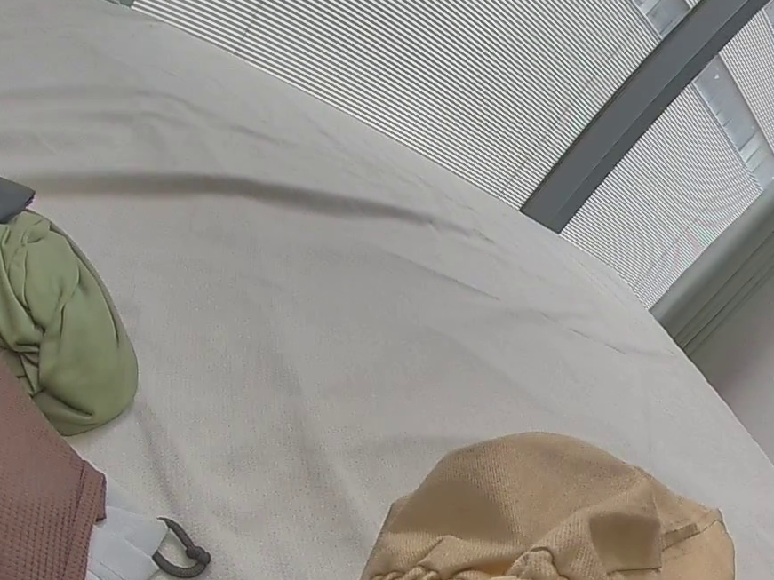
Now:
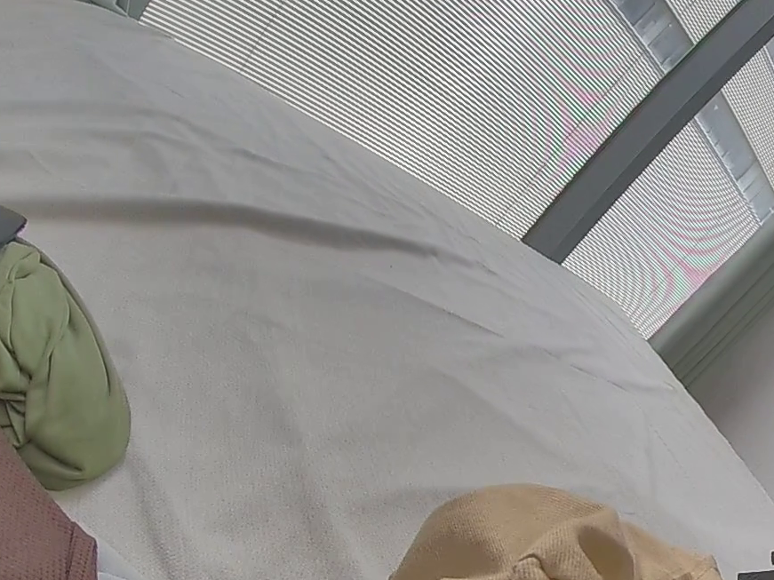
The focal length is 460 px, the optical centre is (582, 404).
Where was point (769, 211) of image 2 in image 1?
[770, 178]
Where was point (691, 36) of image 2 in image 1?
[688, 2]
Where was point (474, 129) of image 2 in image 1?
[469, 100]
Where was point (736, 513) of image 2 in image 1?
[736, 475]
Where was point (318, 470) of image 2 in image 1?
[317, 417]
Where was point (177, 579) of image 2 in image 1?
[181, 512]
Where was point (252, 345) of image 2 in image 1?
[253, 305]
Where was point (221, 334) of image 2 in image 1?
[223, 294]
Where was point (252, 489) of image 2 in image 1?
[254, 434]
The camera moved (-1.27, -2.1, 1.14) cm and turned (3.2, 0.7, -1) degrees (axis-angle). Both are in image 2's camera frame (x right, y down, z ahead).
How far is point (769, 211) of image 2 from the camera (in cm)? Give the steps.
Match in image 1: (770, 178)
Lens distortion: too large to triangulate
Depth by eye ≈ 185.1 cm
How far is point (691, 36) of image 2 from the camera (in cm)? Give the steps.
Match in image 1: (688, 2)
Lens distortion: too large to triangulate
Depth by eye ≈ 121.7 cm
